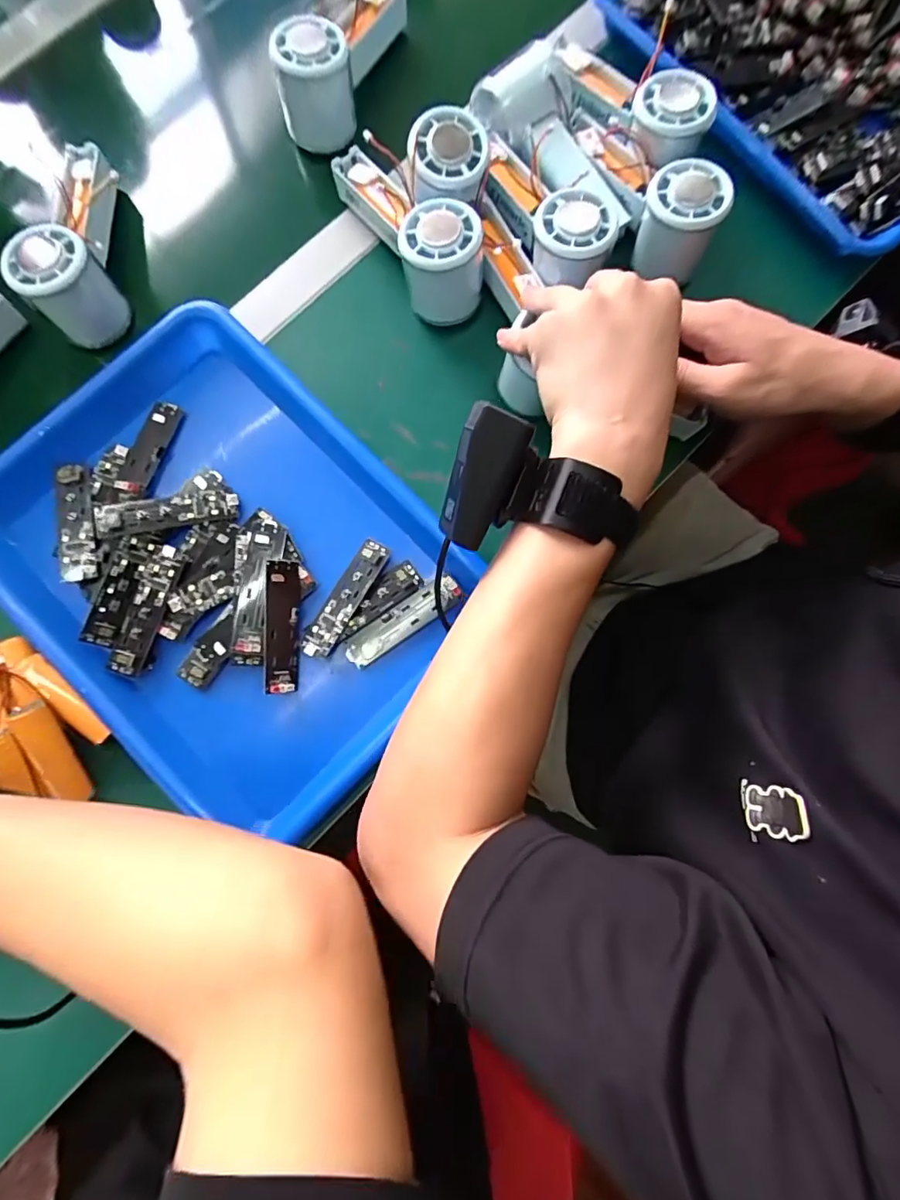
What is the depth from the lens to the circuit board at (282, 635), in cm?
35.3
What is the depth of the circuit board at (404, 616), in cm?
36.5
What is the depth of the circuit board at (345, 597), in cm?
36.2
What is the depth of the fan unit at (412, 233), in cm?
38.3
